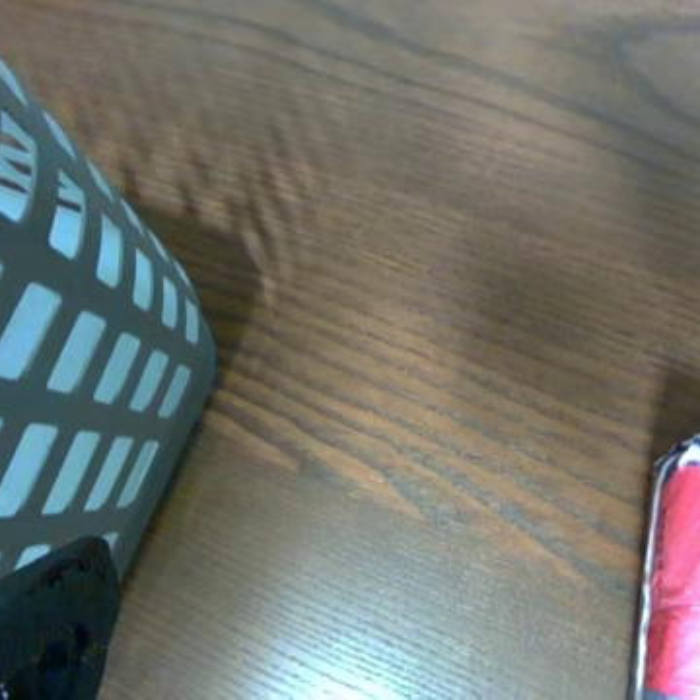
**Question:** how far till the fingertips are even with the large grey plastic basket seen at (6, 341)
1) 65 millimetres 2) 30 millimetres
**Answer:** 1)

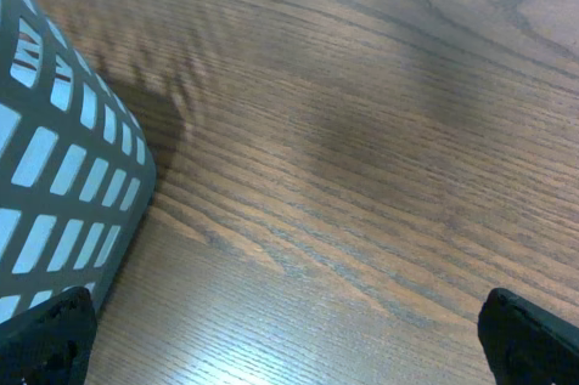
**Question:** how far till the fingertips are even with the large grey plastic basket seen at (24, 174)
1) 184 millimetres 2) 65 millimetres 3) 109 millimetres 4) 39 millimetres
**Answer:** 2)

